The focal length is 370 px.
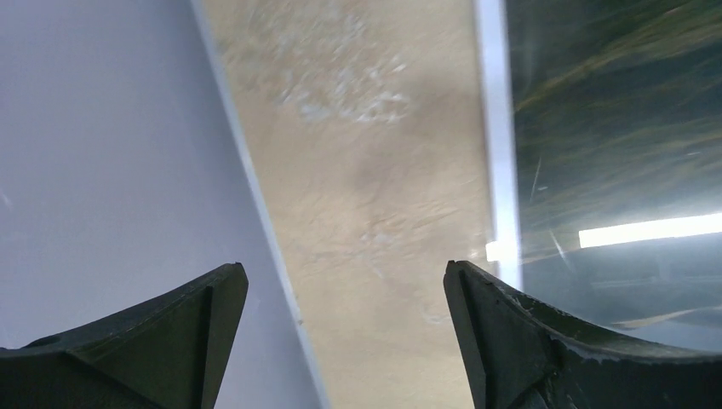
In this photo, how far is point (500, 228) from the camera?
21.4 centimetres

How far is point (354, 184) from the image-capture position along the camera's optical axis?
0.239 metres

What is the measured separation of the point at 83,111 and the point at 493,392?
247mm

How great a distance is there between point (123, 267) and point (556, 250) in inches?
10.02

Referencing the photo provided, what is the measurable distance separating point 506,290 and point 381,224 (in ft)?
0.454

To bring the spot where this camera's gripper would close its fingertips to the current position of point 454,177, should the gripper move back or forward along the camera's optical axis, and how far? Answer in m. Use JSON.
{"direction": "forward", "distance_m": 0.066}

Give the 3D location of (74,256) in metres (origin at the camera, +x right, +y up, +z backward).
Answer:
(-0.158, -0.026, -0.196)

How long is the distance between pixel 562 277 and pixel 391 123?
13.4cm

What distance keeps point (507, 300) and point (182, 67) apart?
261mm

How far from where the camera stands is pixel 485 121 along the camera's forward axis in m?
0.198

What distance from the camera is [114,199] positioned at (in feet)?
0.712

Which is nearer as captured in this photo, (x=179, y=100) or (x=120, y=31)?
(x=120, y=31)

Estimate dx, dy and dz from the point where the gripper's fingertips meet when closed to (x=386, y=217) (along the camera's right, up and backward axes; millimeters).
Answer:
(21, 19, -91)

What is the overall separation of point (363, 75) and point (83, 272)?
0.191 m

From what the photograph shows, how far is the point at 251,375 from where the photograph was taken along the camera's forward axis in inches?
11.70

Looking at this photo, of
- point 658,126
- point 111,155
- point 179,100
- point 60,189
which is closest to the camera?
point 658,126

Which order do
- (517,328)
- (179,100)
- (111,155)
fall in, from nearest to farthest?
(517,328) < (111,155) < (179,100)

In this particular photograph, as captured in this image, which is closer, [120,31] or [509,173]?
[509,173]

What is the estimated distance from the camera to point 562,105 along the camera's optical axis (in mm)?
183

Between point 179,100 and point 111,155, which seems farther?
point 179,100

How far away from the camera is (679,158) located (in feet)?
0.566

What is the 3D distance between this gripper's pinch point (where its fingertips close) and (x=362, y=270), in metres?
0.113

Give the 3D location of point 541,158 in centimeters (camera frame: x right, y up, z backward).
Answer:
(9.3, 2.7, -19.4)

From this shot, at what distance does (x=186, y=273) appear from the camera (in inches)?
10.19

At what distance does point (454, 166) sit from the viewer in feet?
0.697

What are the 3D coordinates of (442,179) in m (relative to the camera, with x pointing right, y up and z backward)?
(0.045, 0.017, -0.217)

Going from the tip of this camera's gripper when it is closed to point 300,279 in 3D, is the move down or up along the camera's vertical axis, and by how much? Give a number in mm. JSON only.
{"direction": "down", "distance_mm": 30}
